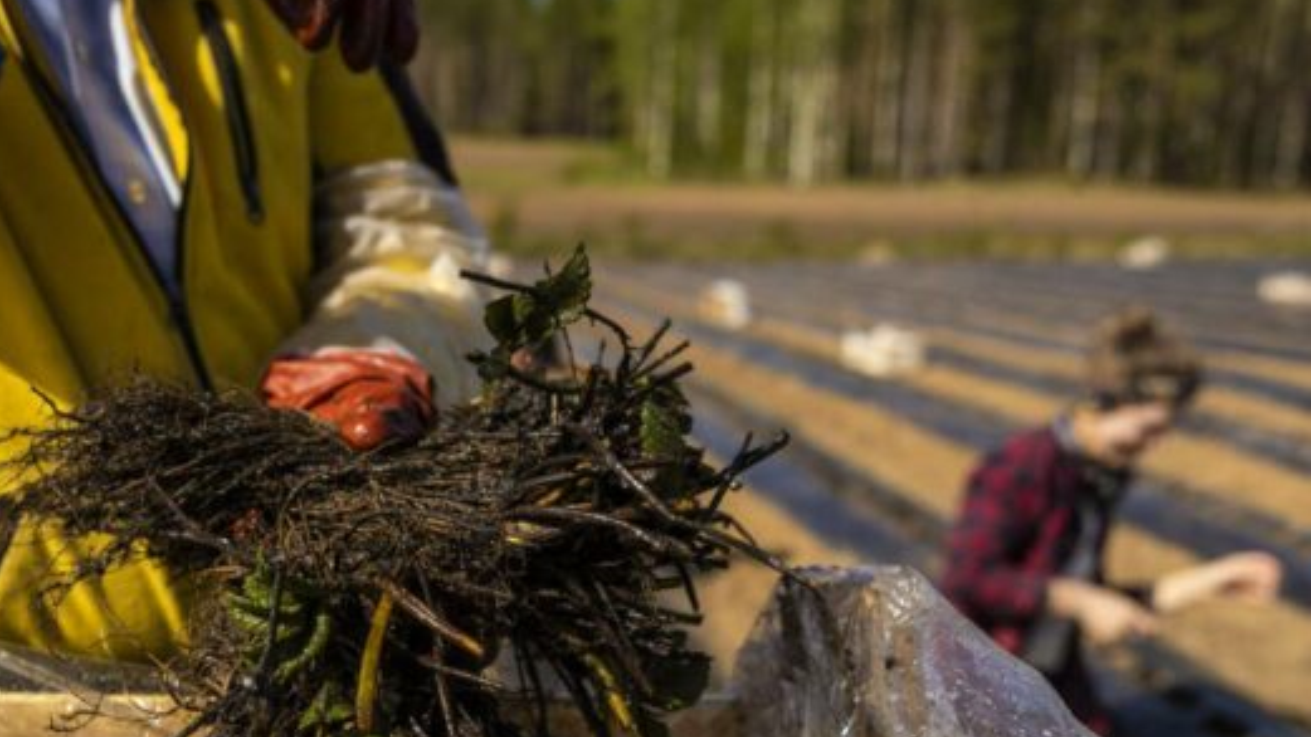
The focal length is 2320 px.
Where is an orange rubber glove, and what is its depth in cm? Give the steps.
Pixel: (356, 393)
Edge pixels: (262, 376), (436, 411)
Apparent size = √((436 - 262)² + (411 - 376)²) = 177 px
Physical size ≈ 11.0 cm
Distance = focal length × physical size / apparent size = 2320 × 11.0 / 177 = 144.2 cm
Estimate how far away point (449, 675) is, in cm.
126.0
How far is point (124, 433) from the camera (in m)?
1.371
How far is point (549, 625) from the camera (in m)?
1.274
